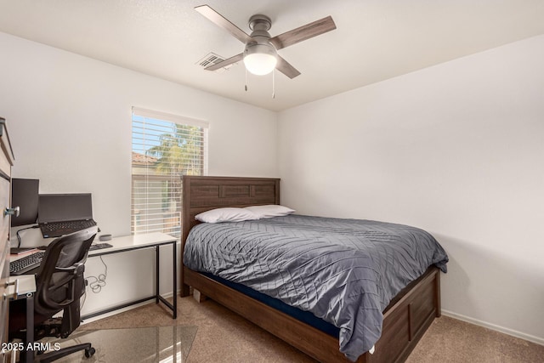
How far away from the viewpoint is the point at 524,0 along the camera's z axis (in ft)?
5.69

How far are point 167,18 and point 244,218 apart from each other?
2044 mm

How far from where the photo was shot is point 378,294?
1483 mm

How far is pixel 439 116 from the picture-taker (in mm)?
2650

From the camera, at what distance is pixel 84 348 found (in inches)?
73.3

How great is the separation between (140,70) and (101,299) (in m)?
2.36

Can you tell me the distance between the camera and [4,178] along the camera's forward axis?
1.14 metres

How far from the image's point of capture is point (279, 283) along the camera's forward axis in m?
1.79

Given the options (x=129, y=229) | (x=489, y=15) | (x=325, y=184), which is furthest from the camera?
(x=325, y=184)

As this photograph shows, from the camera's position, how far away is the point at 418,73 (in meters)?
2.78

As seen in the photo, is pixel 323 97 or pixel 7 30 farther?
pixel 323 97

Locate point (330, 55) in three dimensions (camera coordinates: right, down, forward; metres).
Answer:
(0.55, -1.19, 2.46)

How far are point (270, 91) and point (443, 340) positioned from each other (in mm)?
3147

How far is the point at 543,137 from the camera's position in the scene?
2139mm

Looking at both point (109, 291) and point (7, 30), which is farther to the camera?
point (109, 291)

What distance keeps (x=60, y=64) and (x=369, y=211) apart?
3.51m

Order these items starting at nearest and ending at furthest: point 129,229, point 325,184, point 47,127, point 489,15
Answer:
point 489,15 → point 47,127 → point 129,229 → point 325,184

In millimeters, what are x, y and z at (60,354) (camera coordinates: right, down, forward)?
(-1431, 1175, 1757)

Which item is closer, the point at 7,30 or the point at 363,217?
the point at 7,30

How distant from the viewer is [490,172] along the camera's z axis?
237 cm

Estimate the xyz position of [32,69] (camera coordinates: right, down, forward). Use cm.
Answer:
(-206, -97, 223)

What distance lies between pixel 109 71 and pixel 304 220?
2.63m

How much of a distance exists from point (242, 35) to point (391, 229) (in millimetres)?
2041
